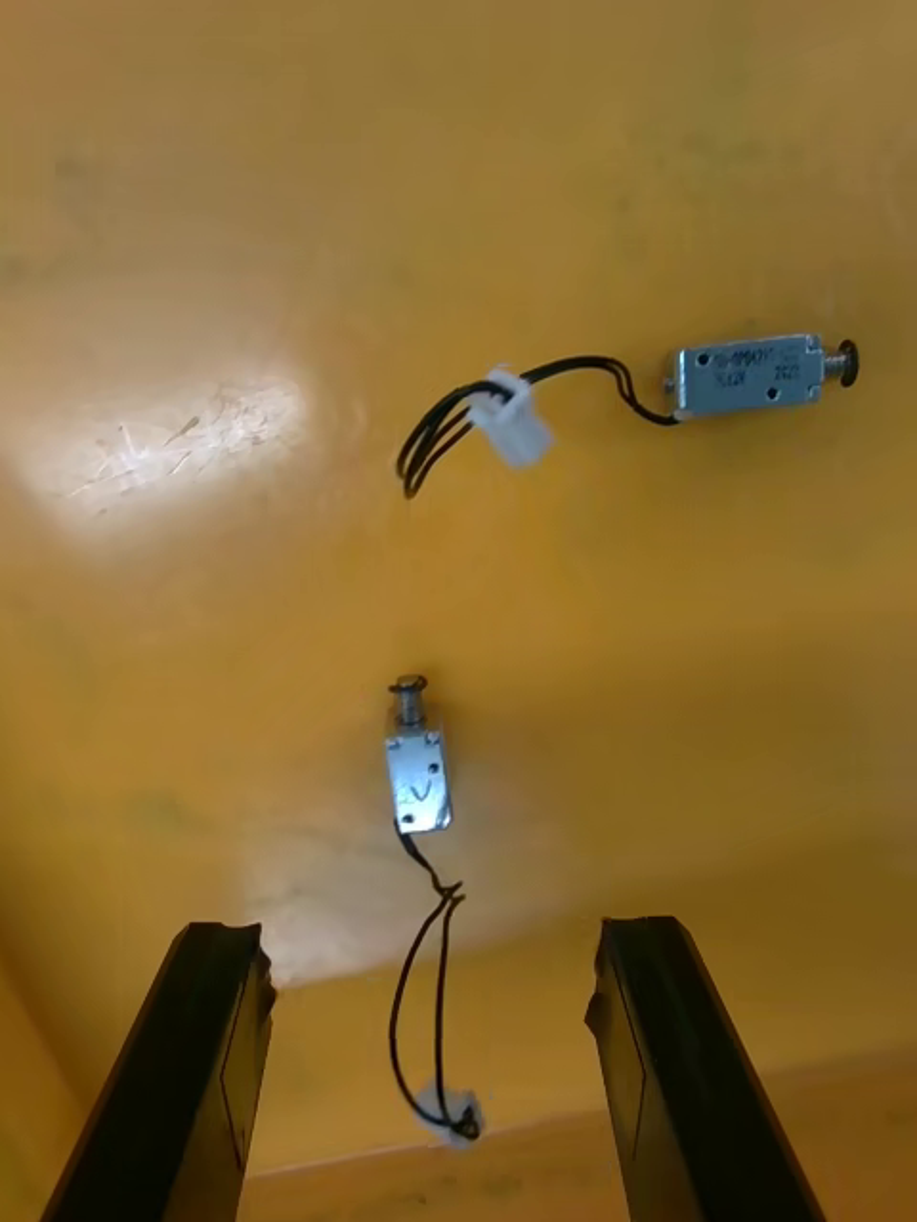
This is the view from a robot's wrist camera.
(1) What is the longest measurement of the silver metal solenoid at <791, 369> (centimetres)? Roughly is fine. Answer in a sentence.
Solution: It measures roughly 3 centimetres.
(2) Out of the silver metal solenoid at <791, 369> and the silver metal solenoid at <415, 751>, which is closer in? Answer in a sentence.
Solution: That's the silver metal solenoid at <791, 369>.
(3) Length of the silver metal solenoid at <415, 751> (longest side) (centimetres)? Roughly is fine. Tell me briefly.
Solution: Around 3 centimetres long.
